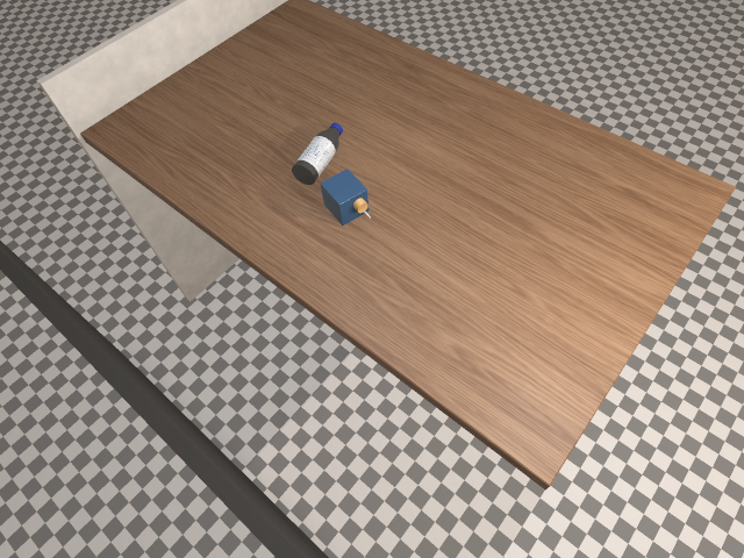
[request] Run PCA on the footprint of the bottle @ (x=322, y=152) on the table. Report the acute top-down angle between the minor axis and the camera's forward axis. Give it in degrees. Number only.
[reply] 65
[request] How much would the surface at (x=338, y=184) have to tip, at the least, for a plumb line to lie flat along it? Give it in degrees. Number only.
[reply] 90
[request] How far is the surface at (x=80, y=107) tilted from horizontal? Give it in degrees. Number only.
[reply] 90
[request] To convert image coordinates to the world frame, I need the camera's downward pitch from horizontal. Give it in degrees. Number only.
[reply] 57
